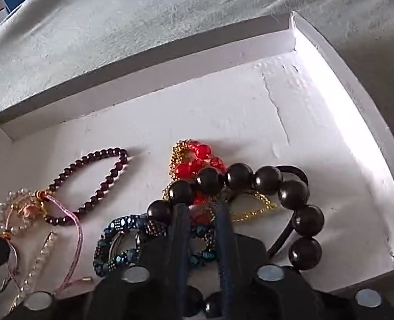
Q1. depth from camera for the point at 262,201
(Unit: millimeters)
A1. 157 mm

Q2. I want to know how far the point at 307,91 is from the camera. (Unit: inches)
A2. 7.7 in

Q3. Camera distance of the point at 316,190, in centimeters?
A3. 15.3 cm

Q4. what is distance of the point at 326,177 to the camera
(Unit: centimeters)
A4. 15.5 cm

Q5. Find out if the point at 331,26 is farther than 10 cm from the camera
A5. yes

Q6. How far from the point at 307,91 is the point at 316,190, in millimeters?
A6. 76 mm

